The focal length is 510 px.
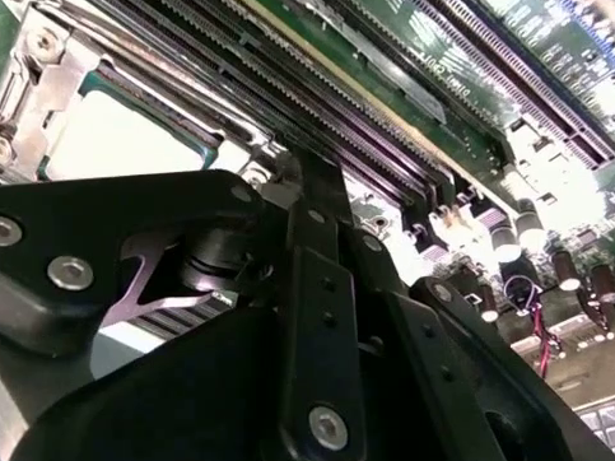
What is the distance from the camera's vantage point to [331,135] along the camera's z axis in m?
0.15

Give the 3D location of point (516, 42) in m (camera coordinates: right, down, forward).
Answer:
(0.049, -0.044, 0.118)

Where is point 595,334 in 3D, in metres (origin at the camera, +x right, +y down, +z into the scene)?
(0.099, 0.036, 0.181)

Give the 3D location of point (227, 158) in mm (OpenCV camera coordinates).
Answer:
(-24, -22, 150)

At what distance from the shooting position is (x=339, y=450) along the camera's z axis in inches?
2.52

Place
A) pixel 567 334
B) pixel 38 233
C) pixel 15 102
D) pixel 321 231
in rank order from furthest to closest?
pixel 567 334 > pixel 15 102 > pixel 321 231 > pixel 38 233

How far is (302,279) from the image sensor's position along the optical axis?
9.1cm

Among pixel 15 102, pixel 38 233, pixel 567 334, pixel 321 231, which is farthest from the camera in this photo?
pixel 567 334

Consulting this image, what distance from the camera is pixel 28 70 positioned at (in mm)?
134

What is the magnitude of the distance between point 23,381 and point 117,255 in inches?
0.91

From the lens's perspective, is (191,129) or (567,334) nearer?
(191,129)

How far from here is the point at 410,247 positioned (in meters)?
0.18

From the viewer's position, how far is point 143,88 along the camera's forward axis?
13.8cm

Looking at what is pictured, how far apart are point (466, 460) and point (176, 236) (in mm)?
65

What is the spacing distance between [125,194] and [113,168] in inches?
2.58

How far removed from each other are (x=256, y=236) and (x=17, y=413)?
0.06 meters

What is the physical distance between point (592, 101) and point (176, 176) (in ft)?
0.36

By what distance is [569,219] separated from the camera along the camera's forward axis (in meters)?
0.17

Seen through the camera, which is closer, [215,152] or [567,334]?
[215,152]

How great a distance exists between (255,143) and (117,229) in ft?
0.24

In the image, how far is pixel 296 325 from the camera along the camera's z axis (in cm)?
8.0

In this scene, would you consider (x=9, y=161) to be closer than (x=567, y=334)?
Yes

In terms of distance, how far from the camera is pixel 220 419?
0.223 feet
